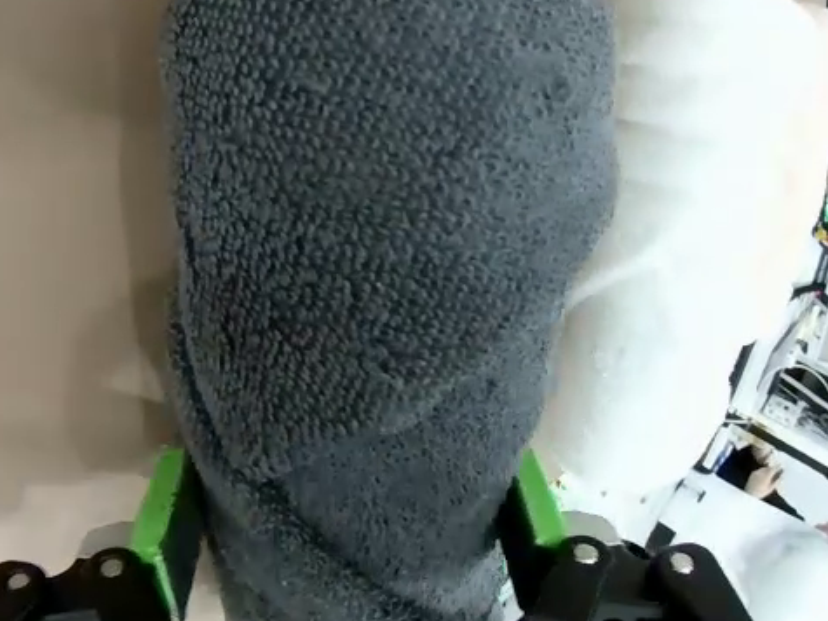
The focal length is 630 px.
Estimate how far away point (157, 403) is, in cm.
14.6
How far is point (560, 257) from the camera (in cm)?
8.8
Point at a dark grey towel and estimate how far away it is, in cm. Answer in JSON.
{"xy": [373, 248], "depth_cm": 8.1}
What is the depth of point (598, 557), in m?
0.10
